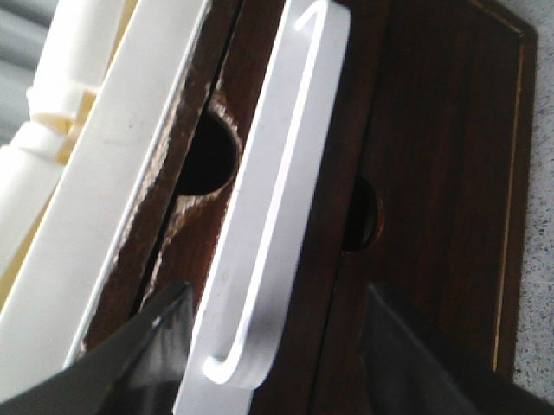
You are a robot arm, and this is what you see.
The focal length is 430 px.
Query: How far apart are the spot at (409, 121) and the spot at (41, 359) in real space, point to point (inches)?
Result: 7.8
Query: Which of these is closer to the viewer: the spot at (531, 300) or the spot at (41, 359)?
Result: spot at (41, 359)
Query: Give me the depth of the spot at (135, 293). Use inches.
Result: 6.5
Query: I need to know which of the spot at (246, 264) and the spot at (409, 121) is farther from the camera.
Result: spot at (409, 121)
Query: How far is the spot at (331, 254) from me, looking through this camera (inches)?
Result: 7.6
